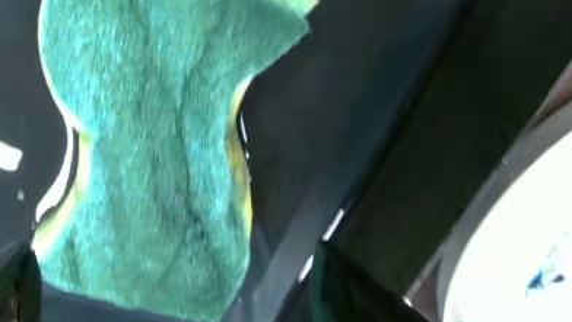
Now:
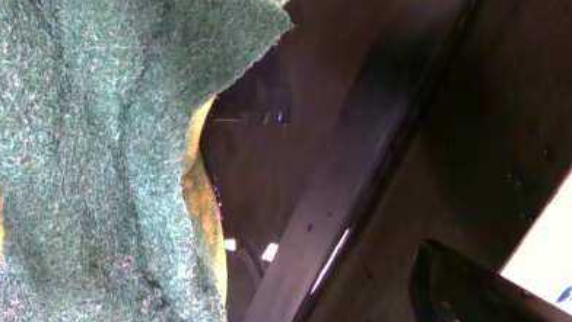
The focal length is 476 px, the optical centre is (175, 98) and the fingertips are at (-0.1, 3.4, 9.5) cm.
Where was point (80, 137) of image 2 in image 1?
[155, 102]
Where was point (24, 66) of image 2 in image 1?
[124, 48]
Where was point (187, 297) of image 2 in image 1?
[221, 229]
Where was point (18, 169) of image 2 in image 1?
[112, 120]
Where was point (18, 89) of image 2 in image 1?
[118, 64]
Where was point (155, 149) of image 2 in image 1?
[207, 112]
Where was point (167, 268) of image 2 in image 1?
[207, 205]
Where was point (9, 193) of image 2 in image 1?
[101, 137]
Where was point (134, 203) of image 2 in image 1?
[187, 155]
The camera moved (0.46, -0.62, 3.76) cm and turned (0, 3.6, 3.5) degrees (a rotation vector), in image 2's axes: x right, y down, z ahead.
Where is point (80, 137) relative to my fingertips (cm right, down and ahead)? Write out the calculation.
In image 1: (155, 102)
Lens distortion: small
Without the rotation = (155, 102) rotated by (0, -3.6, -3.5) degrees = (125, 104)
Shift in x = 125 − 80 = 45 px
Pixels from centre = 125 − 175 = -50 px
Depth = (focal length × move right − pixels from centre × move ahead) ÷ shift = (476 × 0.46 − (-50) × 3.76) ÷ 45 = (218.96 − (-188)) ÷ 45 = 406.96 ÷ 45 = 9.0 cm
Right of the camera = (x − centre x) × depth ÷ focal length = (80 − 175) × 9.0 ÷ 476 = -1.8 cm
Down from the camera = (y − centre y) × depth ÷ focal length = (137 − 98) × 9.0 ÷ 476 = 0.7 cm
From the fingertips = (right, down, depth) − fingertips = (-1.8, 0.7, 9.0) − (-0.1, 3.4, 9.5) = (-1.7, -2.7, -0.5) cm
Between the fingers? no
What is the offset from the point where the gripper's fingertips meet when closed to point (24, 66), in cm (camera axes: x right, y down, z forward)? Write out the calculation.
In image 1: (124, 48)
Lens distortion: small
Without the rotation = (124, 48) rotated by (0, -3.6, -3.5) degrees = (91, 52)
Shift in x = 91 − 24 = 67 px
Pixels from centre = 91 − 175 = -84 px
Depth = (focal length × move right − pixels from centre × move ahead) ÷ shift = (476 × 0.46 − (-84) × 3.76) ÷ 67 = (218.96 − (-315.84)) ÷ 67 = 534.8 ÷ 67 = 8.0 cm
Right of the camera = (x − centre x) × depth ÷ focal length = (24 − 175) × 8.0 ÷ 476 = -2.5 cm
Down from the camera = (y − centre y) × depth ÷ focal length = (66 − 98) × 8.0 ÷ 476 = -0.5 cm
From the fingertips = (right, down, depth) − fingertips = (-2.5, -0.5, 8.0) − (-0.1, 3.4, 9.5) = (-2.4, -3.9, -1.5) cm
Between the fingers? no
